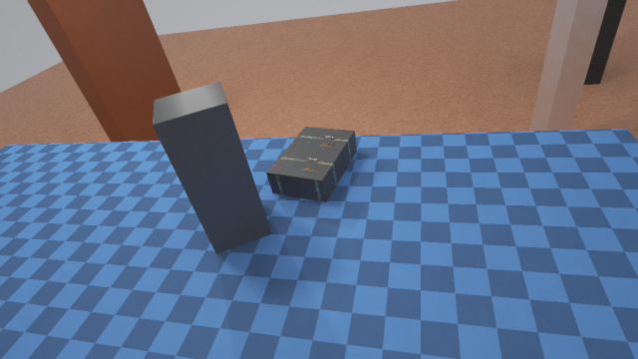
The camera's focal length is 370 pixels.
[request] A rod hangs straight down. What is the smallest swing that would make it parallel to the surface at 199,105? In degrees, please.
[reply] About 89 deg
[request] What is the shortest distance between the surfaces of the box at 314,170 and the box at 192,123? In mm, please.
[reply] About 29 mm
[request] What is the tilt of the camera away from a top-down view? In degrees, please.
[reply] About 53 deg
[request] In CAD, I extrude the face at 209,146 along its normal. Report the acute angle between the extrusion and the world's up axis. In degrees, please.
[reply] About 90 deg
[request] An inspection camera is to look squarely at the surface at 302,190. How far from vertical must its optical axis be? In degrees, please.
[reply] About 90 deg
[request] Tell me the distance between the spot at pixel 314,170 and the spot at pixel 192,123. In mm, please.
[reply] About 218 mm
